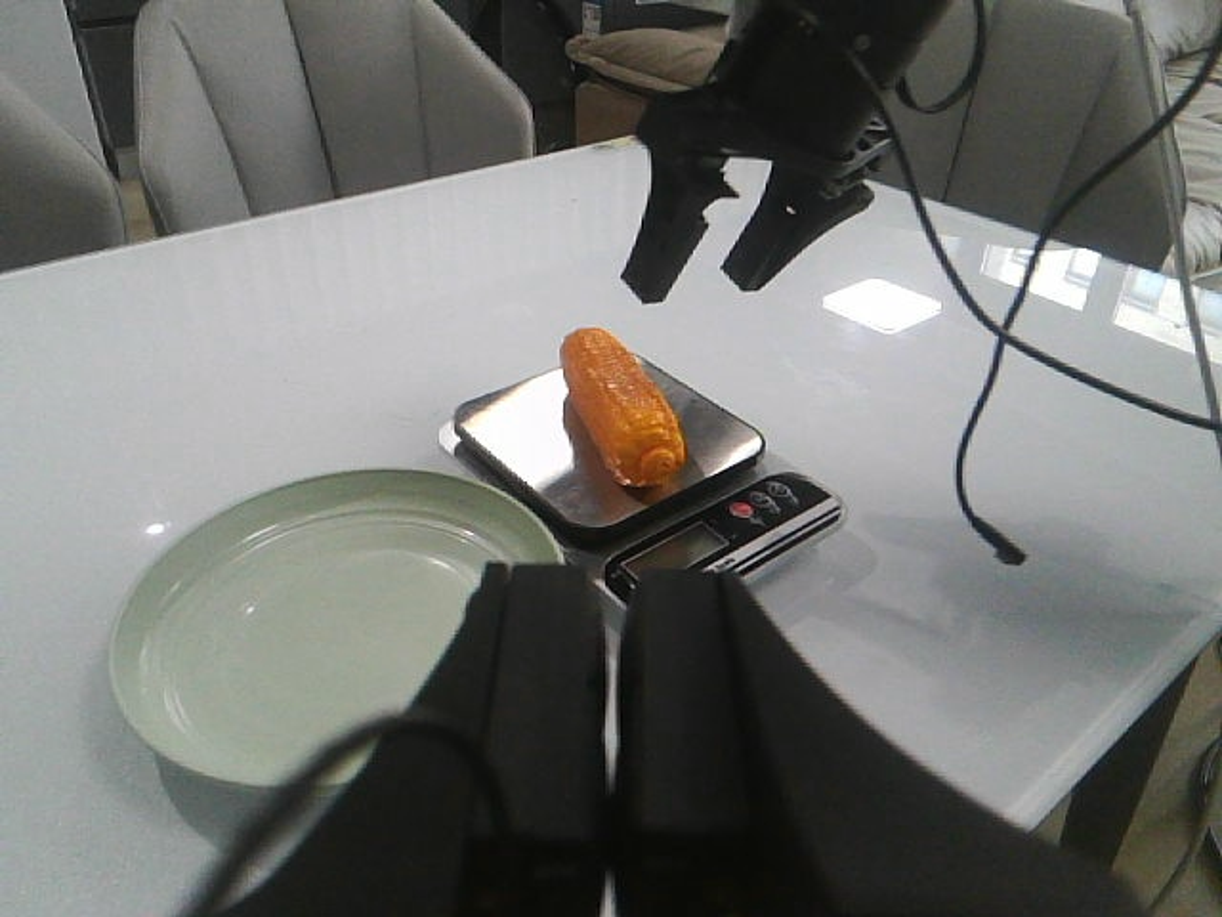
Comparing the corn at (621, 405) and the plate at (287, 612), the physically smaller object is the corn.
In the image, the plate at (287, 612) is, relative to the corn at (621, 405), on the left.
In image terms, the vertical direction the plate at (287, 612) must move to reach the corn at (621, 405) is up.
